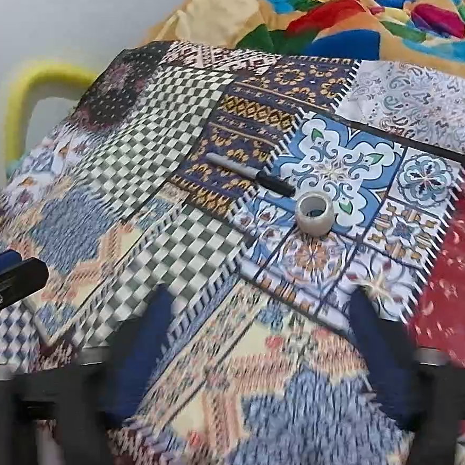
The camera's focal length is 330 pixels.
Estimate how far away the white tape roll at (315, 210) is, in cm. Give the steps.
Actual span ≈ 4.3 cm
Opposite edges: (315, 191), (315, 237)
Span in pixels = 237 - 191 = 46 px
Distance from the camera = focal length * actual span / span in pixels = 330 * 4.3 / 46 = 30.8 cm
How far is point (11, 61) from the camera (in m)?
0.837
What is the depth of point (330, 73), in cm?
40.8
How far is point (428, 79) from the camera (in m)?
0.322
